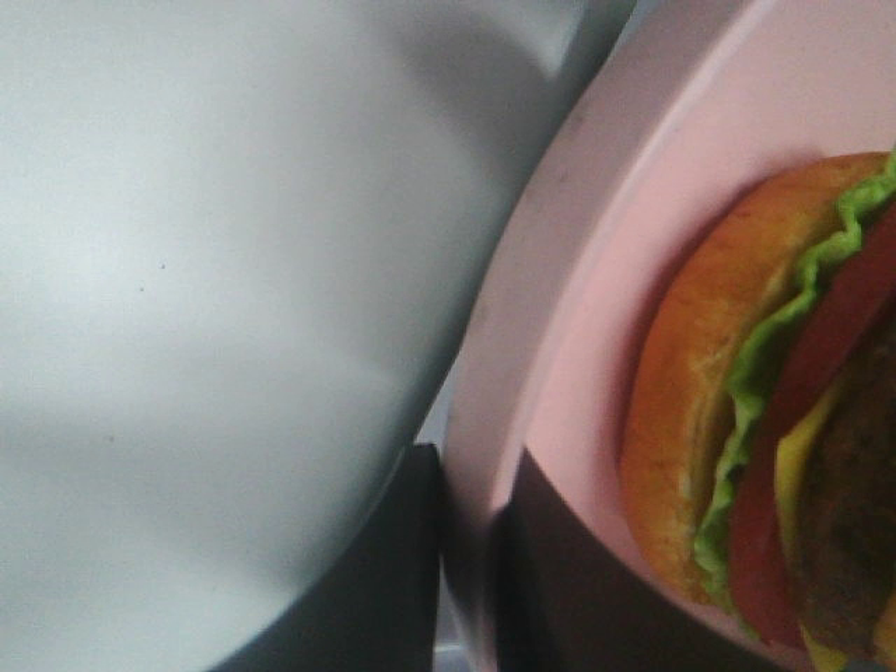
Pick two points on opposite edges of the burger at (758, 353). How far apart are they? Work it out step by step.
Physical size ≈ 8.5 cm
Edge pixels: (758, 186), (758, 637)
Size in pixels = 637 - 186 = 451 px
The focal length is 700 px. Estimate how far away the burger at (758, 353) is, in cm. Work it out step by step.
Distance from the camera = focal length · physical size / size in pixels = 700 · 8.5 / 451 = 13.2 cm
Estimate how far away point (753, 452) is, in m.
0.12
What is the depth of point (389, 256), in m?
0.24
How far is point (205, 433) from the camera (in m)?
0.20
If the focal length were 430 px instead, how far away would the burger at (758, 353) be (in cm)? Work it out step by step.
Distance from the camera = focal length · physical size / size in pixels = 430 · 8.5 / 451 = 8.1 cm
